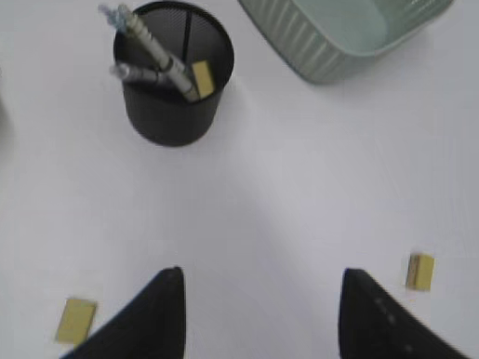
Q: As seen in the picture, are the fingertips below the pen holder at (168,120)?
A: Yes.
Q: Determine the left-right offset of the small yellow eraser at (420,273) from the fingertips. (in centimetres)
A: Right: 14.8 centimetres.
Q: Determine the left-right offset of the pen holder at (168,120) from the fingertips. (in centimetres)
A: Left: 6.6 centimetres.
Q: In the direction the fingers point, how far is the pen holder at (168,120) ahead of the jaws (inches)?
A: 9.2 inches.
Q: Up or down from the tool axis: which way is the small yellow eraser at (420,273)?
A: Down.
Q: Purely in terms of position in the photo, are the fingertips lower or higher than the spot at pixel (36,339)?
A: Higher.
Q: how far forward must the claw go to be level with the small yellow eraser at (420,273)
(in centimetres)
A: 25.5 centimetres.
